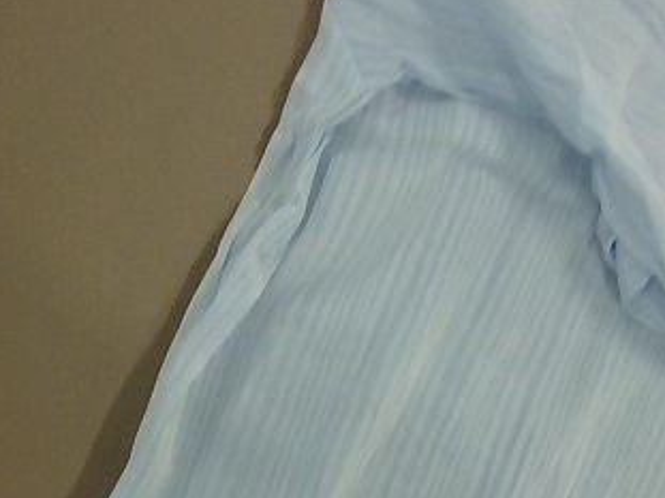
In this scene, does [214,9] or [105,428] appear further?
[214,9]

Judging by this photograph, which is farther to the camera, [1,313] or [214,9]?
[214,9]

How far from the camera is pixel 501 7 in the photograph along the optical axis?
39.2cm

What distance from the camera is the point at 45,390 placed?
0.313m

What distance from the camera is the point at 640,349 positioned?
396 mm

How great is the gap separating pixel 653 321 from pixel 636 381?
0.025 metres

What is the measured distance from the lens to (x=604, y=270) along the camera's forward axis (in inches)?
15.54

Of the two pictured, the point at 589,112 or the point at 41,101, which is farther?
the point at 589,112

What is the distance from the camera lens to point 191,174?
340mm

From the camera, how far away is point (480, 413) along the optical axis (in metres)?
0.366

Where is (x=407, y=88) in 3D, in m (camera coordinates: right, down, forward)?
(0.028, -0.060, 0.376)

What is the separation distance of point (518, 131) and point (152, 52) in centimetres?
14.3

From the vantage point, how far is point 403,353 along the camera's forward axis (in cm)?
35.9

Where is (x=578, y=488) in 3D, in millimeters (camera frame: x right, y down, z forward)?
(93, 91, 376)

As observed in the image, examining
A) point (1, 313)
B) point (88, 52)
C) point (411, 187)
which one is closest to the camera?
point (1, 313)

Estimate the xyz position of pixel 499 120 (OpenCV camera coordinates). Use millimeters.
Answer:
(64, -49, 388)

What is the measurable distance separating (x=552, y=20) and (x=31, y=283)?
22.0cm

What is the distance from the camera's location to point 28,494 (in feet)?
1.003

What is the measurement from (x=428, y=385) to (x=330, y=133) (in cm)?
9.8

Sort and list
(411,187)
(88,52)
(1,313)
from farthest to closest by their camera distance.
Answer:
1. (411,187)
2. (88,52)
3. (1,313)

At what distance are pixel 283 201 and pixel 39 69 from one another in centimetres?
9.3

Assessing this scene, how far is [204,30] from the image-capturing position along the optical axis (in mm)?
350

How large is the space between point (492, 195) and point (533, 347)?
6.0cm
